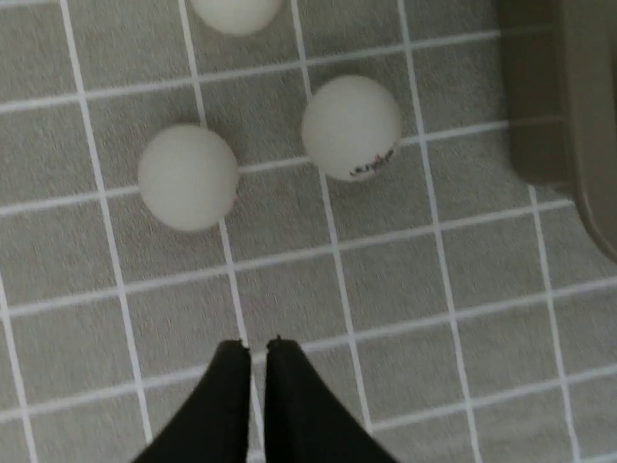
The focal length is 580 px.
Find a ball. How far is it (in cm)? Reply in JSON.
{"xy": [351, 124], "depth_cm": 22.1}
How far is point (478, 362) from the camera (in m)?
0.27
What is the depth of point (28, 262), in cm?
24.1
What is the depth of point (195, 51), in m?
0.25
